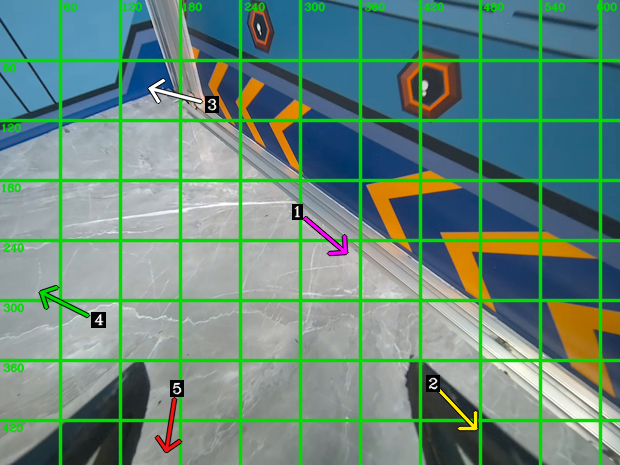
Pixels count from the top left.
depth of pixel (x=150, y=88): 423mm
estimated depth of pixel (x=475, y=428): 70mm
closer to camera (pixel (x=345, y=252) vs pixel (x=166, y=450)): pixel (x=166, y=450)
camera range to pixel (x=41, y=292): 190mm
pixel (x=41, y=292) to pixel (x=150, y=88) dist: 374mm
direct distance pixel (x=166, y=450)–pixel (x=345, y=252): 178mm
